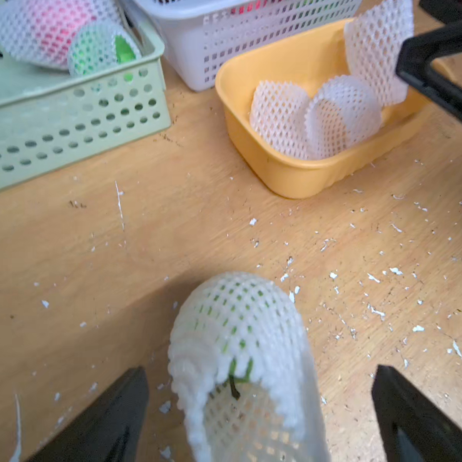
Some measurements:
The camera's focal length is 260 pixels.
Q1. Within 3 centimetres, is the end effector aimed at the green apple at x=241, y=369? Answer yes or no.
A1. yes

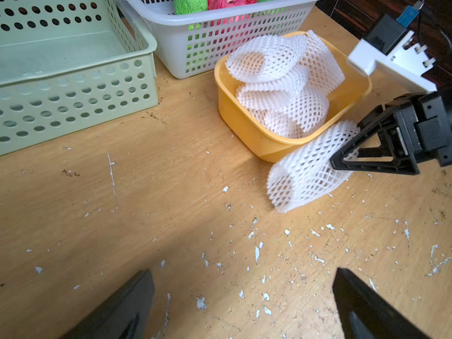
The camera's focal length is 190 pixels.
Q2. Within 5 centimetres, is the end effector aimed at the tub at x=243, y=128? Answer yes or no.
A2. yes

